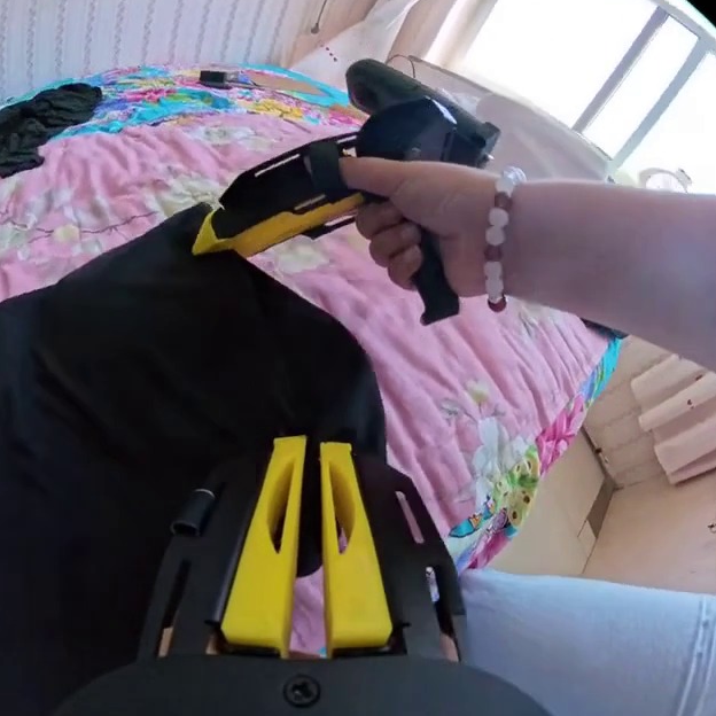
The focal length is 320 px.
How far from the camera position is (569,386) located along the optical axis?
2.022ft

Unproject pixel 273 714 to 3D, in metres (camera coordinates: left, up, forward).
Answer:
(0.012, -0.055, 0.029)

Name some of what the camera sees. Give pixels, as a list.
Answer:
- pink floral bedspread (48, 187)
- black long sleeve (83, 451)

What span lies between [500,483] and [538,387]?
0.695ft

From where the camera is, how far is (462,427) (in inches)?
15.48

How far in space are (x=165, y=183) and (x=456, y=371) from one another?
57.9cm

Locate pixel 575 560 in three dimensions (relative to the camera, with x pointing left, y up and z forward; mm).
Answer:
(-1266, -1014, 1338)

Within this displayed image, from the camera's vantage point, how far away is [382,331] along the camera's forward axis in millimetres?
429

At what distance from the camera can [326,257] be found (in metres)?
0.481

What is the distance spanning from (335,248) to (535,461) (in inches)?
18.18

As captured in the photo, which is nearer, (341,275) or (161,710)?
(161,710)

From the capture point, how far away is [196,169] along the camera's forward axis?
0.536 m

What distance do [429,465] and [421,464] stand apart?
1.1 cm

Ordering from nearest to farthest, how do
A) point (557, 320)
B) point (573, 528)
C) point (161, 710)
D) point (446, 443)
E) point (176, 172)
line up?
point (161, 710)
point (446, 443)
point (176, 172)
point (557, 320)
point (573, 528)

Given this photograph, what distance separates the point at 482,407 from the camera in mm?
430

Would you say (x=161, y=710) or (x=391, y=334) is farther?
(x=391, y=334)

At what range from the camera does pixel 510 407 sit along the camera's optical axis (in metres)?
0.465

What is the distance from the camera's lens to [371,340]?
41.2cm
